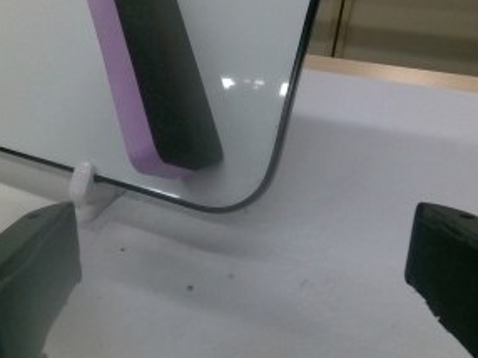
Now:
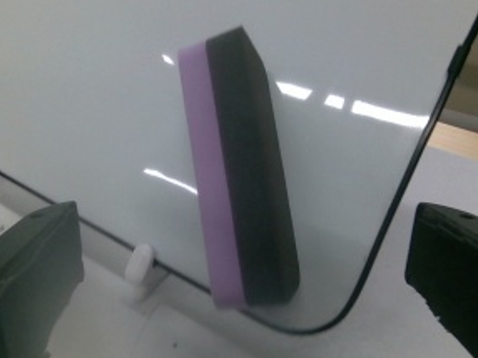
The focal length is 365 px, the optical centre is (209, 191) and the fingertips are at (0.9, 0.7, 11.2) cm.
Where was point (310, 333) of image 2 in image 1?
[239, 208]
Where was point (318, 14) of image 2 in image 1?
out of view
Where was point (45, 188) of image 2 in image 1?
out of view
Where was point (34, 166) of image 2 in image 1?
out of view
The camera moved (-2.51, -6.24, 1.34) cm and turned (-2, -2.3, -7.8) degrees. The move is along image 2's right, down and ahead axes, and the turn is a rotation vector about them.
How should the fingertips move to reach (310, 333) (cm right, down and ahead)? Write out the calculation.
Same point in image 1: (239, 208)
Lens distortion: small
With the camera's turn undone = (239, 208) rotated by (2, 2.3, 7.8) degrees = (252, 200)
Shift in y = 200 − 333 = -133 px
Pixels from centre = 200 − 191 = 9 px
Depth = (focal length × move down − pixels from centre × move ahead) ÷ shift = (365 × (-6.24) − 9 × 1.34) ÷ (-133) = (-2277.6 − 12.06) ÷ (-133) = -2289.66 ÷ (-133) = 17.2 cm
Right of the camera = (x − centre x) × depth ÷ focal length = (310 − 209) × 17.2 ÷ 365 = 4.8 cm
Down from the camera = (y − centre y) × depth ÷ focal length = (333 − 191) × 17.2 ÷ 365 = 6.7 cm
Offset = (right, down, depth) − fingertips = (4.8, 6.7, 17.2) − (0.9, 0.7, 11.2) = (3.9, 6.0, 6.0) cm
Between the fingers? no
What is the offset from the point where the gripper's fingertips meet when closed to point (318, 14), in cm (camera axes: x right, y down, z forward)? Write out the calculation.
Same point in image 1: out of view, so can't triangulate
Estimated depth ≈ 17.4 cm
Right of the camera = (x − centre x) × depth ÷ focal length = (318 − 209) × 17.4 ÷ 365 = 5.2 cm
Down from the camera = (y − centre y) × depth ÷ focal length = (14 − 191) × 17.4 ÷ 365 = -8.4 cm
Offset = (right, down, depth) − fingertips = (5.2, -8.4, 17.4) − (0.9, 0.7, 11.2) = (4.3, -9.1, 6.2) cm
Between the fingers? no
